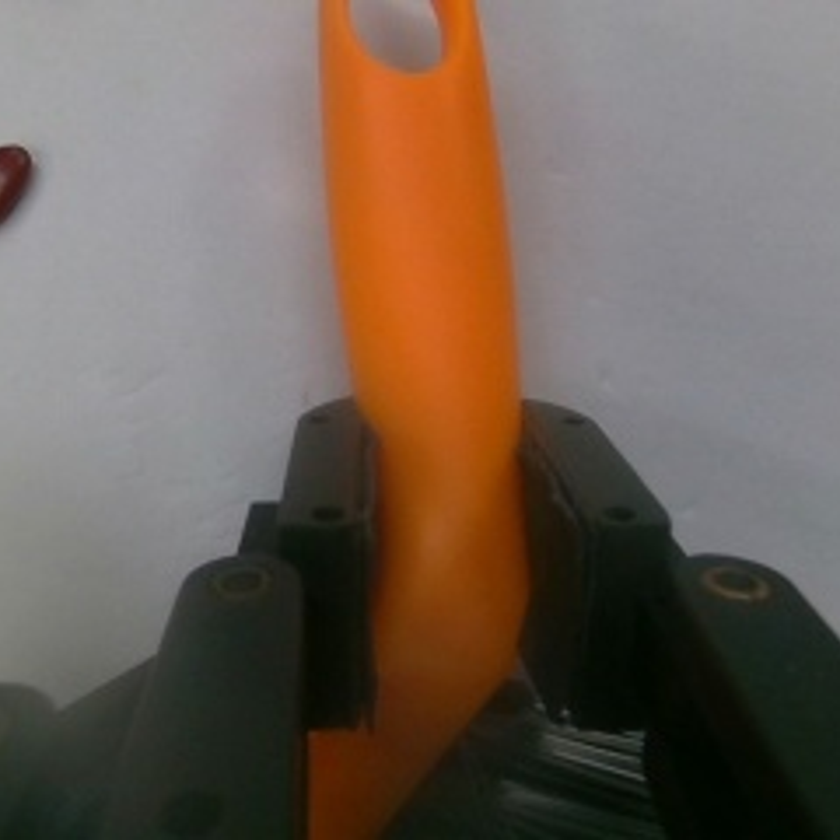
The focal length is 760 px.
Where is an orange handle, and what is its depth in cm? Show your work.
Position in the image: (411, 124)
Opposite edges: (416, 783), (429, 70)
Size in the image = √((429 - 416)² + (783 - 70)²) = 713 px
Physical size ≈ 8.4 cm
Distance = focal length × physical size / size in the image = 760 × 8.4 / 713 = 9.0 cm
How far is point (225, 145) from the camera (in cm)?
12.7
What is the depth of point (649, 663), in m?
0.071
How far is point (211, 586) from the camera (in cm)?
6.9
